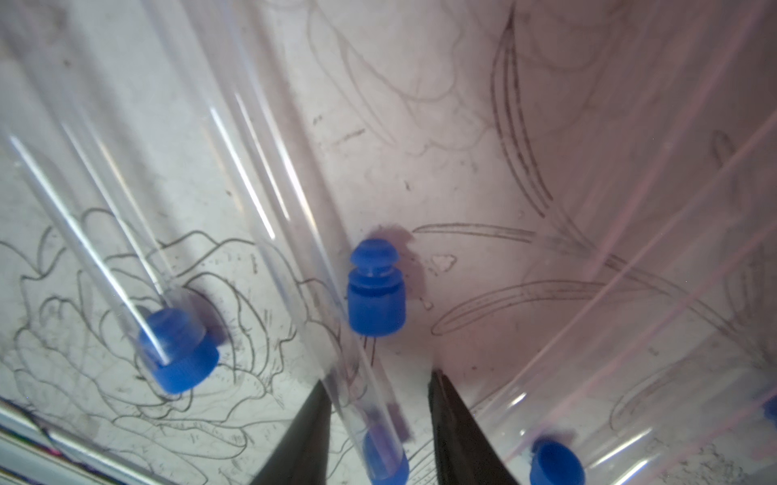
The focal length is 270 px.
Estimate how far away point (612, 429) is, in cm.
10.4
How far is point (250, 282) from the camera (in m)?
0.080
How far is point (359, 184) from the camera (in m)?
0.068
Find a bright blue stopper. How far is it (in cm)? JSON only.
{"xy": [192, 356], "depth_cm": 7.7}
